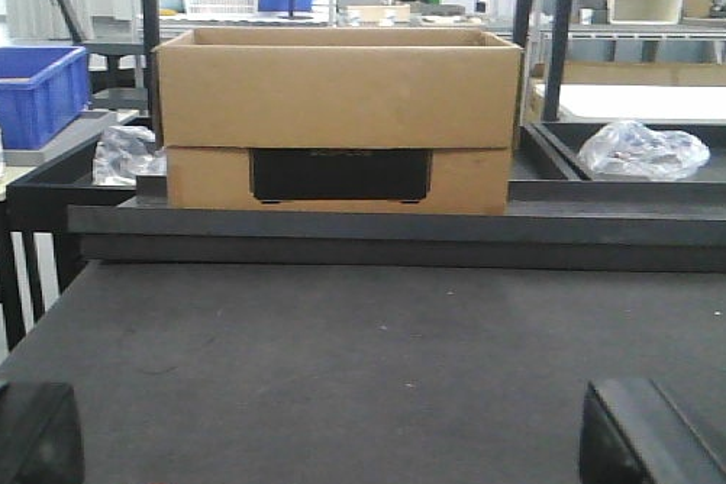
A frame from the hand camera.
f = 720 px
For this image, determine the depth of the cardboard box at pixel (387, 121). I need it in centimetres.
Somewhere near 93 cm.

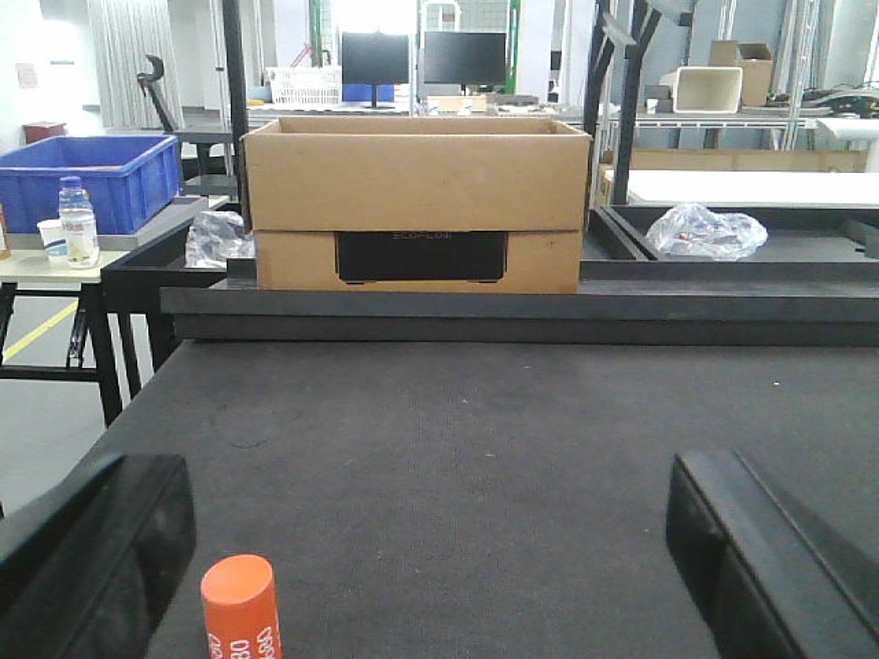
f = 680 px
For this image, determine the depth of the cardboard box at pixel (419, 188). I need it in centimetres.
Somewhere near 92 cm.

